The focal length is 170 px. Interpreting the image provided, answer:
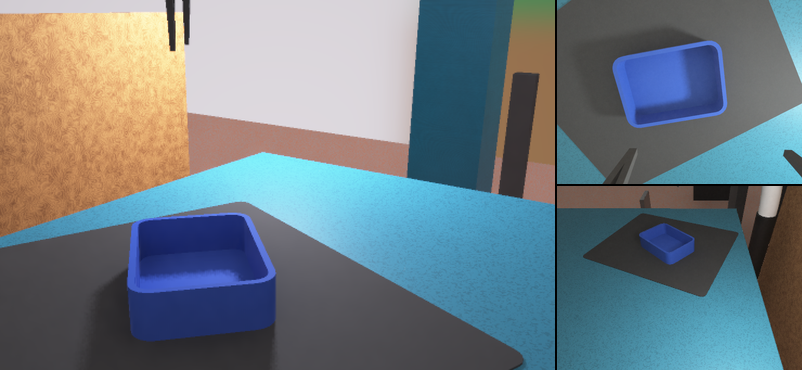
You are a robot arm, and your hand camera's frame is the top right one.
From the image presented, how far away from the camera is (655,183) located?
1.322 ft

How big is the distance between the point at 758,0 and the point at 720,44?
9.5 centimetres

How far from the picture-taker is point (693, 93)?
33.3cm

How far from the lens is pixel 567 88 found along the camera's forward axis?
0.33 metres

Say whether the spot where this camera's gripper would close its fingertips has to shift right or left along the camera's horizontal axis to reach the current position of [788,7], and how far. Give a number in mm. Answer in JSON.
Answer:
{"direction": "right", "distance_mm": 173}

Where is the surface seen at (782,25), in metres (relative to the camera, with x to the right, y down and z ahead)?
(0.187, -0.120, 0.303)

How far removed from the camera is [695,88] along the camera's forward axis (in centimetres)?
33.1

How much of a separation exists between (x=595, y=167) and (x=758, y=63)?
0.42 metres

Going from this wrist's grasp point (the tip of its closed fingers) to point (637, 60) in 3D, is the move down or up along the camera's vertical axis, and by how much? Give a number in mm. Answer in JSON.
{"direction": "up", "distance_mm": 94}

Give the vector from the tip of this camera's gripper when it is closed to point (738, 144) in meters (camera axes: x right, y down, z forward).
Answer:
(0.113, 0.082, 0.274)

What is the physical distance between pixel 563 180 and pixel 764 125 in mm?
480

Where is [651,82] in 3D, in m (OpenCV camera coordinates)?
(-0.054, -0.018, 0.327)

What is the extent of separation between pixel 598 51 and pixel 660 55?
11.5 centimetres

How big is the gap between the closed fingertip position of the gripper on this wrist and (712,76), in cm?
23.8

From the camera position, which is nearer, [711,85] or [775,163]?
[711,85]

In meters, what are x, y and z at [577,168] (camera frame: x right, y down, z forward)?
(-0.237, 0.178, 0.389)

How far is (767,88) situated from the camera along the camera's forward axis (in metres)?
0.34

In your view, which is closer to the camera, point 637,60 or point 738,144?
point 637,60

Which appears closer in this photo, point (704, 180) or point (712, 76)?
point (712, 76)

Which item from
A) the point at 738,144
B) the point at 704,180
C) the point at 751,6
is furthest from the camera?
the point at 704,180

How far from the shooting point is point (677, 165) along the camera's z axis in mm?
387

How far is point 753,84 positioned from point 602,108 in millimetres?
310

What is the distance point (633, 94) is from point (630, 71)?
46mm

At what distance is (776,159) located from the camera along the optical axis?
386mm

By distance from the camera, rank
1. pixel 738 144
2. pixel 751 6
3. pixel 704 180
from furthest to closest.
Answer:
1. pixel 704 180
2. pixel 738 144
3. pixel 751 6

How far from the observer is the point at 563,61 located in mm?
317

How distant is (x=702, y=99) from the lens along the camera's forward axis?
0.34m
